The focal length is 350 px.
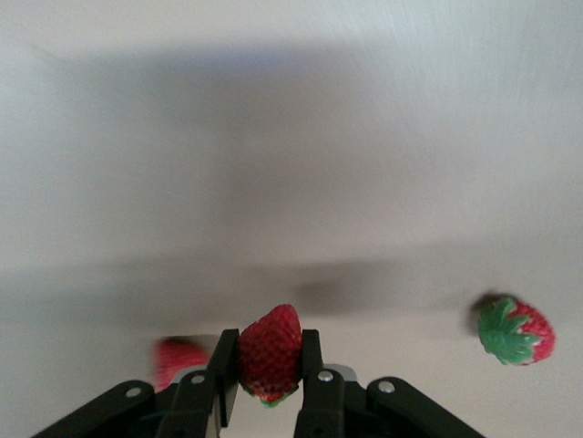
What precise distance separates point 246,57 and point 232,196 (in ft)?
0.207

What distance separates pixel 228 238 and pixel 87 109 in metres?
0.089

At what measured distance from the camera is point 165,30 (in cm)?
14.5

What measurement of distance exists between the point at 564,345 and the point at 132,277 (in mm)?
246

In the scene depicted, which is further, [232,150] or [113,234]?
[113,234]

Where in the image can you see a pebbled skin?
(271, 351)

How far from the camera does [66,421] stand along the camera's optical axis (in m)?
0.096

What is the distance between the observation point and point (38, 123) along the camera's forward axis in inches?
6.52

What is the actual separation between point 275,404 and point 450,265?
0.109m

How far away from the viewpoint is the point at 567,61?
0.456ft

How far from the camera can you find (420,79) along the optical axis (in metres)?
0.146

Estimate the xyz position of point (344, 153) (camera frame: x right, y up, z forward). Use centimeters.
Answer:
(2.3, 3.0, 16.1)

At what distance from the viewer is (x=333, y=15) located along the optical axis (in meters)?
0.138

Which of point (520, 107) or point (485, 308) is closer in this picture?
point (520, 107)

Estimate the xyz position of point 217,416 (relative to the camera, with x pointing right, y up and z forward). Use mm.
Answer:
(-25, -65, 115)

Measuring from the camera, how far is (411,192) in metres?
0.167

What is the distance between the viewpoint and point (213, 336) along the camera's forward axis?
0.212m
